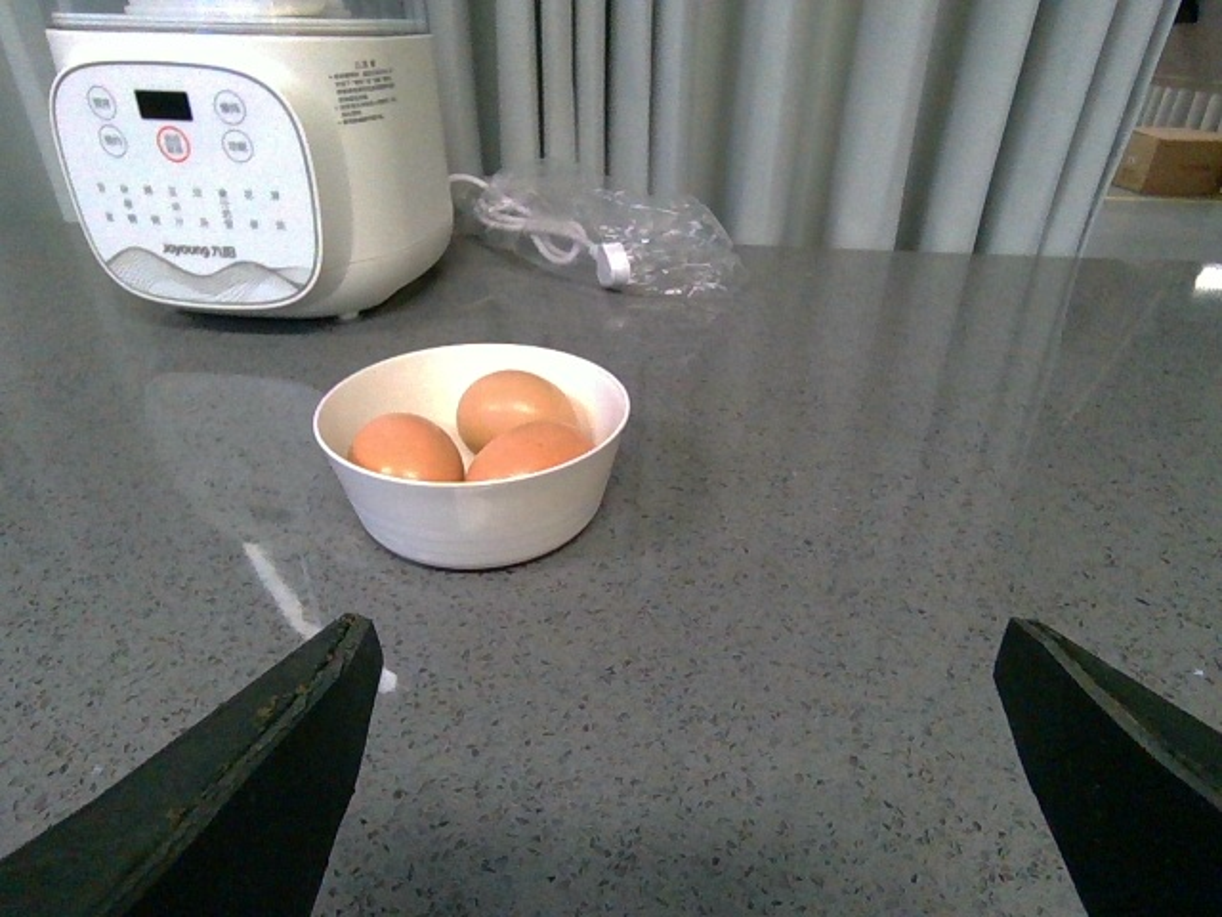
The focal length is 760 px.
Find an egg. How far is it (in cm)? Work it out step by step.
Position in the image: (409, 447)
Edge pixels: (350, 447), (457, 447)
Apparent size = 457 - 350 = 107 px
True size ≈ 3.9 cm
Depth = focal length · true size / apparent size = 760 · 3.9 / 107 = 27.7 cm
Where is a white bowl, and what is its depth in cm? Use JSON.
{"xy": [489, 524], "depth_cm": 25.8}
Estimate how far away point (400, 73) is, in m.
0.457
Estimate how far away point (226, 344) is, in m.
0.465
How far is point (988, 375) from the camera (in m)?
0.448
